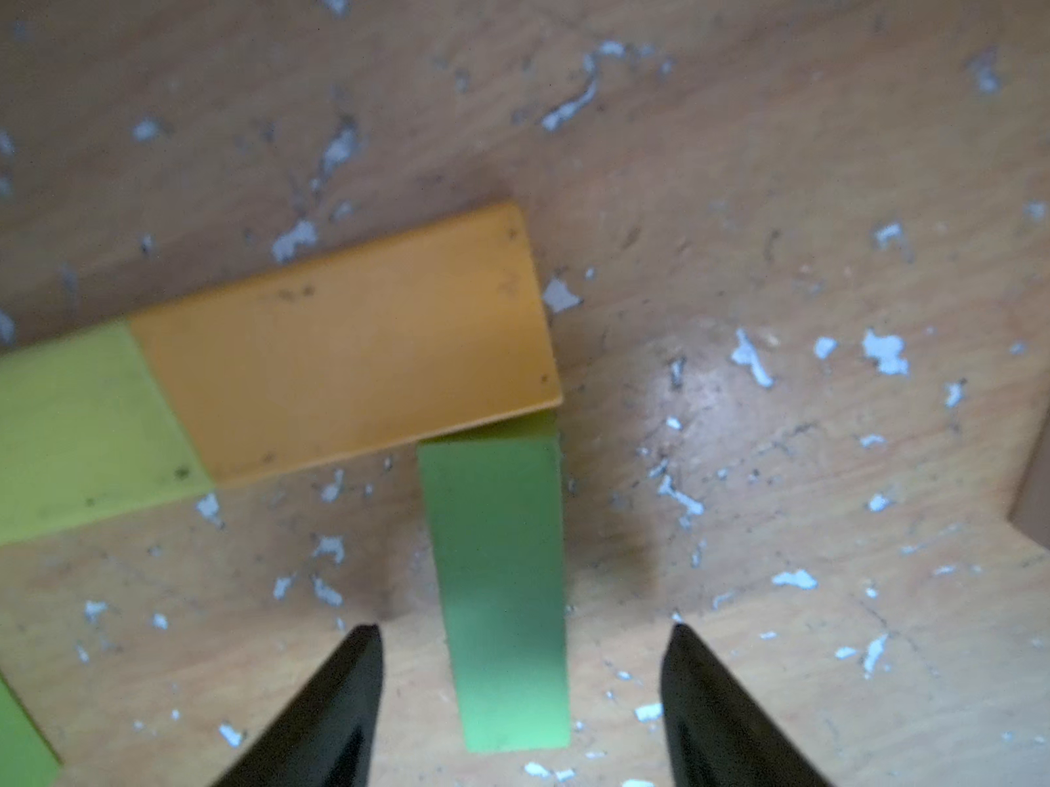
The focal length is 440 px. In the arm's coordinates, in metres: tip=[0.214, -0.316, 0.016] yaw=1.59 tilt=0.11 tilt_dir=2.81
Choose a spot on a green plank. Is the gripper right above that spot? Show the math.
Green plank: pixel (40, 441)
Where the gripper would land: (513, 647)
Offset right in the image: about -0.078 m
Offset up in the image: about 0.050 m
Image right, in the arm's axes = (cos(yaw), sin(yaw)) = (cos(1.59), sin(1.59)) = (-0.019, 1.000)
Image up, in the arm's axes = (-sin(yaw), cos(yaw)) = (-1.000, -0.019)
Move = offset right * image right + offset up * image up = -0.078 * (-0.019, 1.000) + 0.050 * (-1.000, -0.019) = (-0.049, -0.079) m
Goal = tip + move = (0.214, -0.316) + (-0.049, -0.079) = (0.165, -0.395) m
Length of the move = sqrt((-0.049)^2 + (-0.079)^2) = 0.093 m
Lined up (within 0.02 m)? 0.093 >= 0.02, so no
